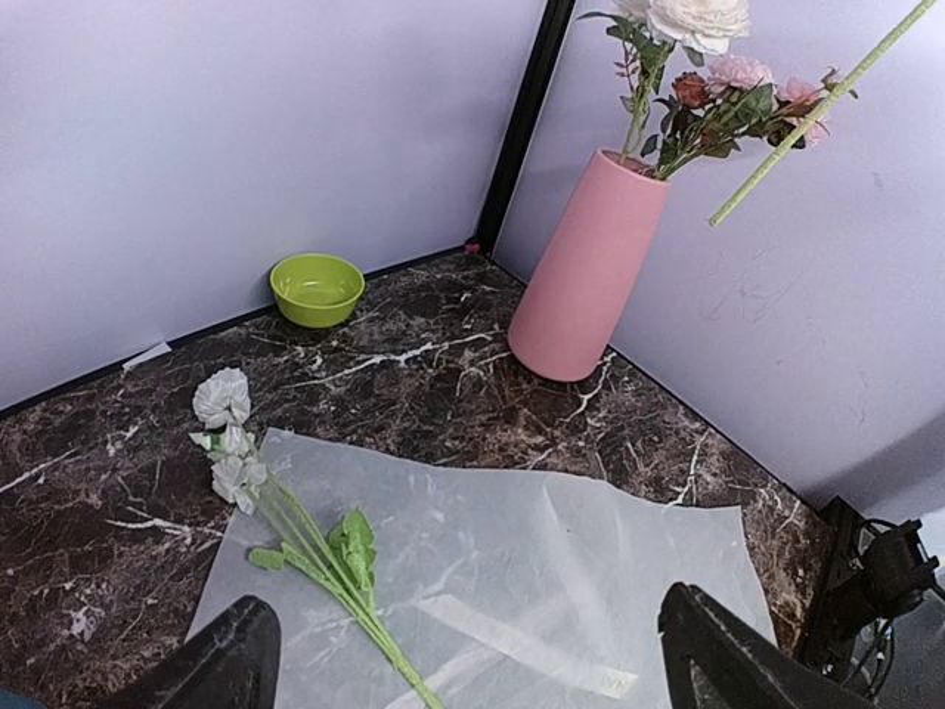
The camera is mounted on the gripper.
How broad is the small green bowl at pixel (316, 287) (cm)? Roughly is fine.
Around 11 centimeters across.
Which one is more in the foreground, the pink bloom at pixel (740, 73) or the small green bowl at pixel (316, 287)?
The pink bloom, it seems.
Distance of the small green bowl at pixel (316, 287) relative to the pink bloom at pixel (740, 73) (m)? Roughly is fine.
Roughly 0.53 meters in a straight line.
